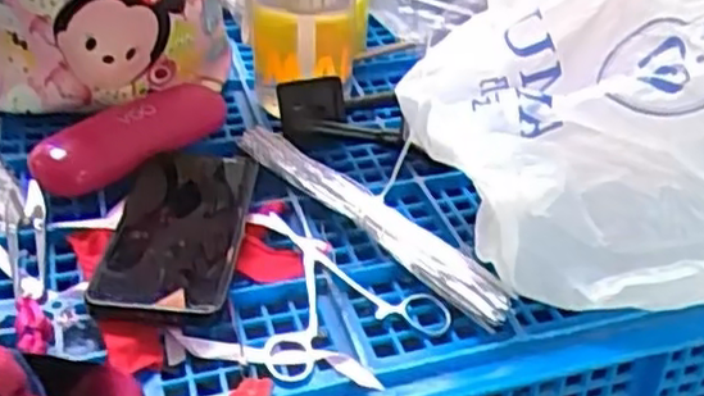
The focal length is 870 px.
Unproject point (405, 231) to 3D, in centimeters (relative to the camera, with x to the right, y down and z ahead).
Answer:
(3.4, 2.1, 54.8)

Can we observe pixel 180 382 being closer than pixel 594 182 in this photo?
Yes

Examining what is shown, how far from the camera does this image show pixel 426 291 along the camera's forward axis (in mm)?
527

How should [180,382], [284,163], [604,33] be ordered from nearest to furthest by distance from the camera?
[180,382]
[604,33]
[284,163]

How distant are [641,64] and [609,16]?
0.036 metres

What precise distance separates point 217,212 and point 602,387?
0.380 metres

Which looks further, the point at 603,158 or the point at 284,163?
the point at 284,163

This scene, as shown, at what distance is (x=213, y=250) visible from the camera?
2.576 feet

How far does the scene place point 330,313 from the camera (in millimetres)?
518

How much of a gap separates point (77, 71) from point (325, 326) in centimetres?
26.6

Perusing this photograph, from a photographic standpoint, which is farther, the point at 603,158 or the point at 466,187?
the point at 466,187

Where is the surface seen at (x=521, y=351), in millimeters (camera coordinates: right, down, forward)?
(97, 88, 495)

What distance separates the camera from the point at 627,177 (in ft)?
1.717

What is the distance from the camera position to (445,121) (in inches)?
20.74

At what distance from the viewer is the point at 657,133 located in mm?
499

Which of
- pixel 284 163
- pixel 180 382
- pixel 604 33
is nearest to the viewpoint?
pixel 180 382

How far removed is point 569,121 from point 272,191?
213mm

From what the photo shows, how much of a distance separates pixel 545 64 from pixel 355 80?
0.233 meters

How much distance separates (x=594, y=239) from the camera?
1.731ft

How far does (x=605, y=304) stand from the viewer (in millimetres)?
503

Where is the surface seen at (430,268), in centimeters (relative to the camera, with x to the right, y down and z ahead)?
(4.8, 4.3, 52.9)

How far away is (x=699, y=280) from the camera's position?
490 millimetres
